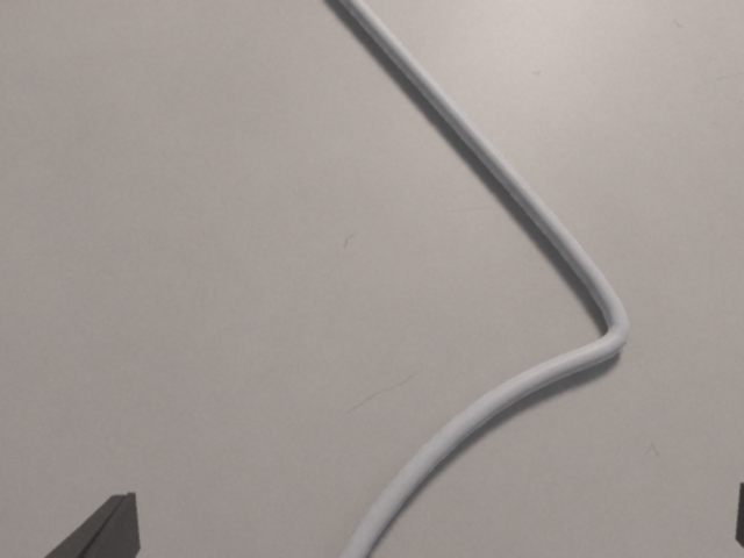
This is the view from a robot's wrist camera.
Input: Along the gripper frame's vertical axis, how far is the spot at pixel (56,190) from where the gripper points?
[1] up: 0.046m
[2] down: 0.046m
Output: 1
Input: Along the gripper frame's vertical axis, how far is the spot at pixel (27,516) from where the gripper points?
[1] up: 0.039m
[2] down: 0.039m
Output: 2
Input: For alignment with the spot at pixel (27,516), is a left correction of the hand required?
[1] Yes
[2] No
Output: 1
Input: Relative to the gripper, how far over to the left or right is the spot at pixel (56,190)?
[1] left: 0.116m
[2] right: 0.116m
Output: 1
Input: What is the separation between the fingertips and the spot at pixel (541,450)?
[1] 0.099m
[2] 0.058m
[3] 0.034m
Output: 1
